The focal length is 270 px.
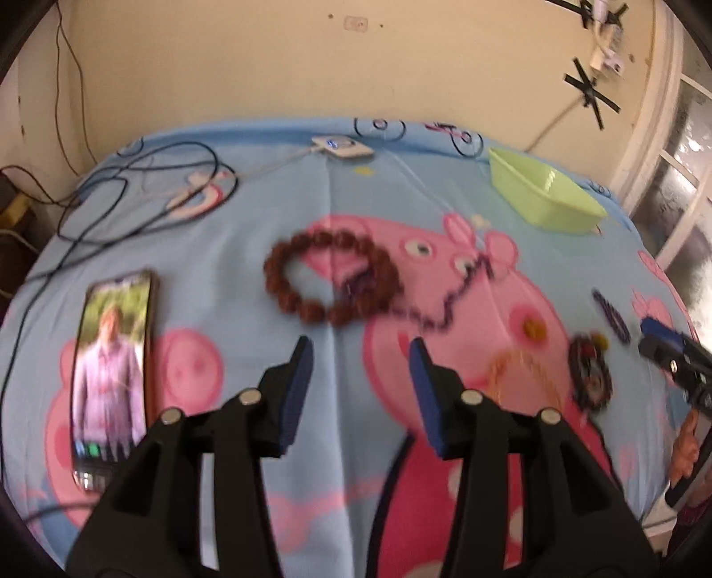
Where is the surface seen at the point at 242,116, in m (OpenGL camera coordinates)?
(-0.193, 0.272, -0.362)

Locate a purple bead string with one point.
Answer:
[450,307]

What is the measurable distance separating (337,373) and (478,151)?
17.58 inches

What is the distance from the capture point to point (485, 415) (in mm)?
67

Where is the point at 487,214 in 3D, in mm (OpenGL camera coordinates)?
(154, 80, -297)

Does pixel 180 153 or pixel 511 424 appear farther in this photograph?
pixel 180 153

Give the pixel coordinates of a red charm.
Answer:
[590, 378]

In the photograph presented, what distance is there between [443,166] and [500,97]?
0.689 feet

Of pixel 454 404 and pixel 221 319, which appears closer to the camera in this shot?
pixel 454 404

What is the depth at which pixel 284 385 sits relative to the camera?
83 millimetres

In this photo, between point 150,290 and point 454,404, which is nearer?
point 454,404

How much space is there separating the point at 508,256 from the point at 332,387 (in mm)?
212

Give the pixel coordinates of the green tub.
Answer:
[545,191]

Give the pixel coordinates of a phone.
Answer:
[114, 374]

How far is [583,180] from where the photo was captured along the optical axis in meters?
0.46

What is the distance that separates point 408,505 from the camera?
10.3 centimetres

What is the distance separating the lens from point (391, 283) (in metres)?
0.19

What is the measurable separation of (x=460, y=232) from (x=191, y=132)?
43.6 cm

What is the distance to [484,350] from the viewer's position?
0.17 m

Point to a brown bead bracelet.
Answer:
(332, 278)

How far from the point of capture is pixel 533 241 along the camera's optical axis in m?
0.28

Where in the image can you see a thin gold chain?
(525, 374)

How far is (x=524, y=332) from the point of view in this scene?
0.606 ft
